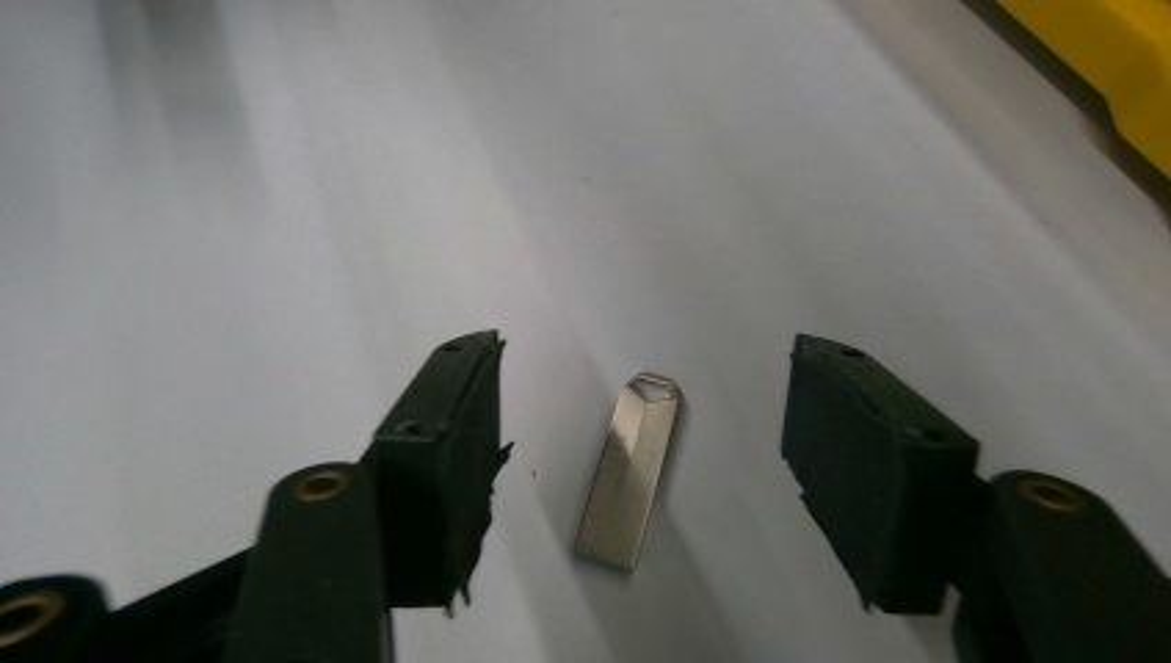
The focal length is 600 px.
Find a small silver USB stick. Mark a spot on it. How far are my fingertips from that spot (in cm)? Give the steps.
Where the fingertips would meet: at (631, 366), depth ≈ 11.2 cm
Small silver USB stick: at (631, 468), depth ≈ 12.0 cm
Forward = object depth − fingertip depth = 12.0 − 11.2 = 0.8 cm
Right of the fingertips ≈ 0.0 cm
Down from the fingertips ≈ 2.1 cm
Total distance = √(forward² + right² + down²) = √(0.8² + 0.0² + 2.1²) = 2.2 cm
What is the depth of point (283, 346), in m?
0.142
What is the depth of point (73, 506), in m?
0.130
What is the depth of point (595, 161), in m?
0.155
